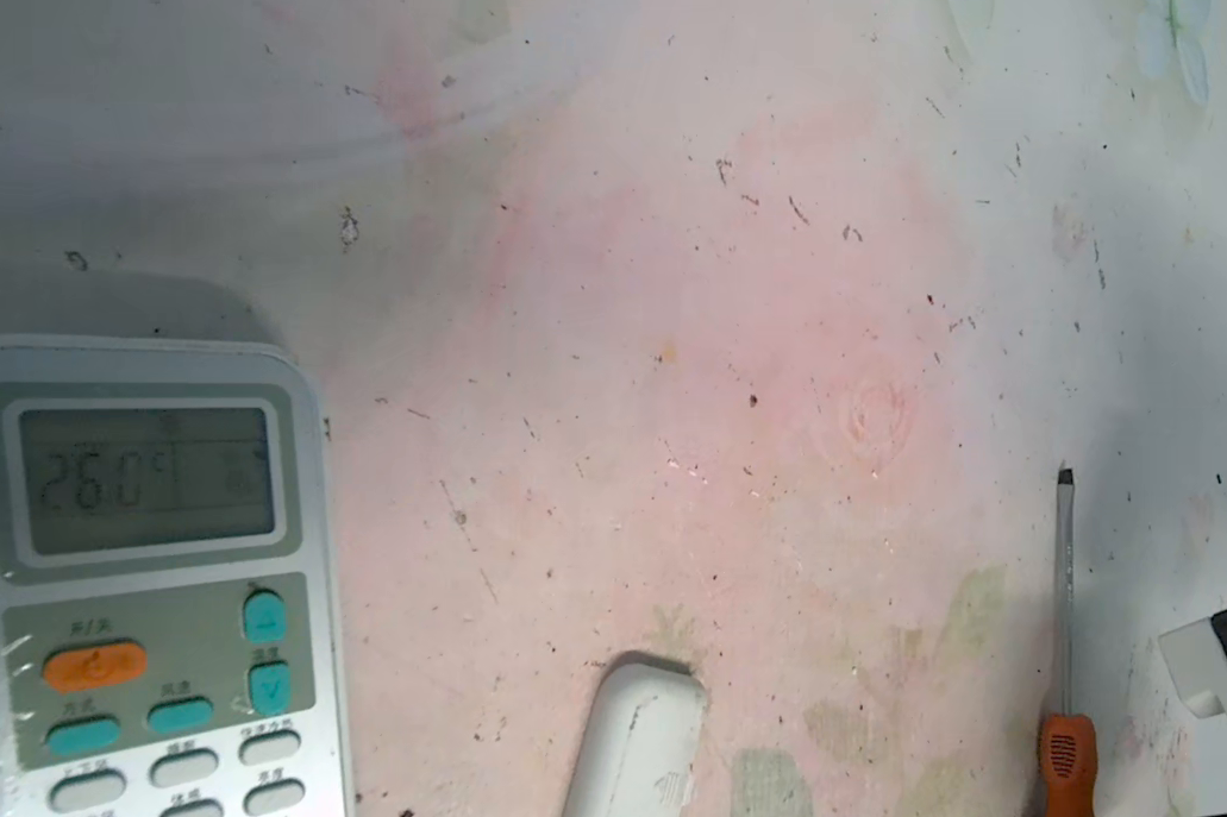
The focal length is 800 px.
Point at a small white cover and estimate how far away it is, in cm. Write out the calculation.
Position in the image: (627, 785)
Edges: (576, 760), (691, 792)
Span in pixels = sqrt((691 - 576)^2 + (792 - 760)^2) = 119 px
Physical span ≈ 3.4 cm
Depth = focal length * physical span / span in pixels = 800 * 3.4 / 119 = 22.9 cm
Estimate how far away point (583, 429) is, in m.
0.209
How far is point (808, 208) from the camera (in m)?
0.259
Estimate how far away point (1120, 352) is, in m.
0.395
